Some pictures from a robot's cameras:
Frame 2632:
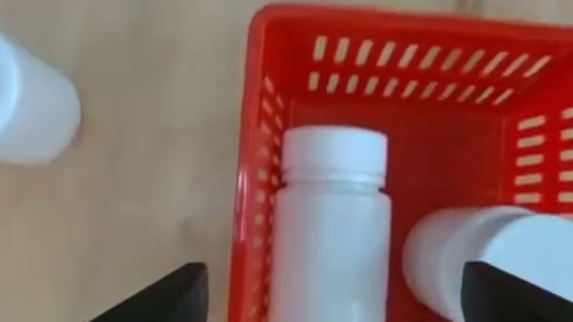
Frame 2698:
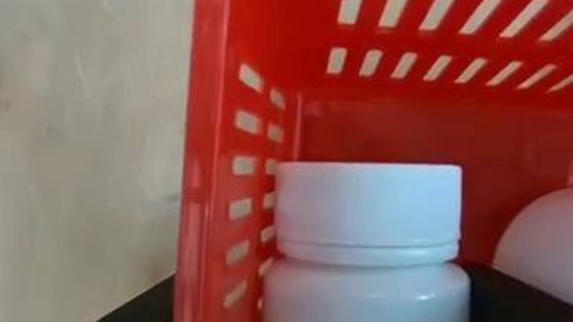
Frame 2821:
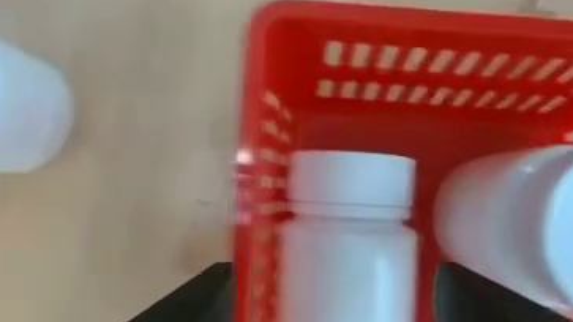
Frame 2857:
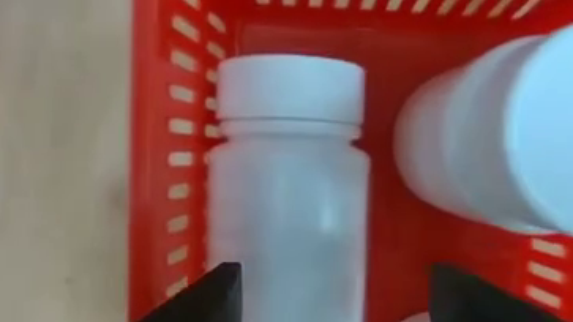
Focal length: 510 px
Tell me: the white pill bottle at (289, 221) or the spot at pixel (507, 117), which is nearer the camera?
Going with the spot at pixel (507, 117).
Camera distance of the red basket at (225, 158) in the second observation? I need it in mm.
About 71 mm.
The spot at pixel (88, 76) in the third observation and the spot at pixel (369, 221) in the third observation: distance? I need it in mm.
Looks like 109 mm.
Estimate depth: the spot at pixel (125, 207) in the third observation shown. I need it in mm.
That's 174 mm.
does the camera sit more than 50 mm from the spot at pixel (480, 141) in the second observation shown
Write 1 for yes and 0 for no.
1
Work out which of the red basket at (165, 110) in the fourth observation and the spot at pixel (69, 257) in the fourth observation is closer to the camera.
The red basket at (165, 110) in the fourth observation is nearer.
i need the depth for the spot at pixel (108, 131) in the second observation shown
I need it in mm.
It's roughly 126 mm from the lens.
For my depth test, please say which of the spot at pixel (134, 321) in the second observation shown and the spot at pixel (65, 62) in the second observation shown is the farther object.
The spot at pixel (65, 62) in the second observation shown is further away.
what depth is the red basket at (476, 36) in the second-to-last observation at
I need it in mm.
Roughly 116 mm.
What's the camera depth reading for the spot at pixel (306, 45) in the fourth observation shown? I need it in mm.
Depth: 151 mm.
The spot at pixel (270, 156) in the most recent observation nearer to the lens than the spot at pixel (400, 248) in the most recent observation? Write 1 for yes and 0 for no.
1
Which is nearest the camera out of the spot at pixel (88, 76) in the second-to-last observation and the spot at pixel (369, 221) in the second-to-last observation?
The spot at pixel (369, 221) in the second-to-last observation is nearer the lens.
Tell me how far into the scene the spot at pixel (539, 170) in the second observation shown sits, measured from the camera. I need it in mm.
Close to 124 mm.
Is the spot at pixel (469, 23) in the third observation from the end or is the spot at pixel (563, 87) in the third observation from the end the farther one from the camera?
The spot at pixel (563, 87) in the third observation from the end is more distant.
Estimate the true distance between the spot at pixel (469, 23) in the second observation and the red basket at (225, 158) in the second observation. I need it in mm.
50 mm or so.
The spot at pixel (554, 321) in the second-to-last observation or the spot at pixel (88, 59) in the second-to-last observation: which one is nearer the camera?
The spot at pixel (554, 321) in the second-to-last observation is closer to the camera.
